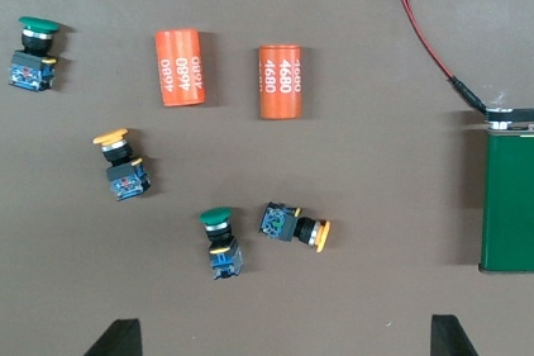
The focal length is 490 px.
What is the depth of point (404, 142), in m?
0.58
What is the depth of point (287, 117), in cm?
53.5
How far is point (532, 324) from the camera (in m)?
0.61
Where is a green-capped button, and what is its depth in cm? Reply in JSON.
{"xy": [33, 23], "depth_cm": 53.6}
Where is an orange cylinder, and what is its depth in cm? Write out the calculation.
Location: (177, 44)
Opposite edges: (176, 29), (184, 104)
Apparent size = sqrt((184 - 176)^2 + (104 - 29)^2) = 75 px
Actual size: about 8.1 cm
Depth = focal length * actual size / apparent size = 490 * 8.1 / 75 = 52.9 cm
